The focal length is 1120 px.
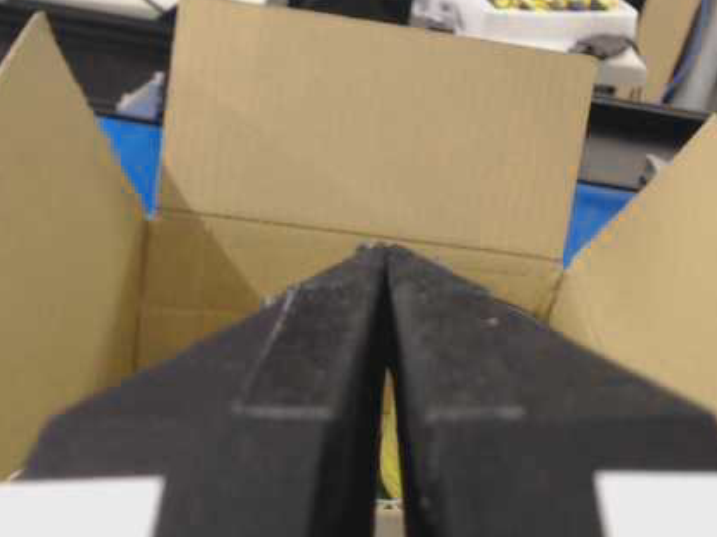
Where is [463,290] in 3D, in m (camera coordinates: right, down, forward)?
(0.012, 0.003, 0.132)

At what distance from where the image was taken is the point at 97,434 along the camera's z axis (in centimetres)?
9.4

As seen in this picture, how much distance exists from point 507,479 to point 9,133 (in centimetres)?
31.7

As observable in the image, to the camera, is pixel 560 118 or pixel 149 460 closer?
pixel 149 460

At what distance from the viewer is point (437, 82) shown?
477mm

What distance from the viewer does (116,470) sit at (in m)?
0.088

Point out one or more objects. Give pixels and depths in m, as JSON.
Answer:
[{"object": "box", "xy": [379, 125], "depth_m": 0.484}]

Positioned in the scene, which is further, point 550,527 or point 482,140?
point 482,140

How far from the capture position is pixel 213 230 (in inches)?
19.91

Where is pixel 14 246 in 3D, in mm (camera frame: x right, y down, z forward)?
(-111, -7, 365)

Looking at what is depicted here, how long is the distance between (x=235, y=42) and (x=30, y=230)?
13.4 centimetres

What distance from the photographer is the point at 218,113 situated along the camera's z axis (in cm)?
48.1

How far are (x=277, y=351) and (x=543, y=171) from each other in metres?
0.397

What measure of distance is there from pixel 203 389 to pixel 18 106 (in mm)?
304

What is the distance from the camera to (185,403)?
0.326ft

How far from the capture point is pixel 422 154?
1.608 ft

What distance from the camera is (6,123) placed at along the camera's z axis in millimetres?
370
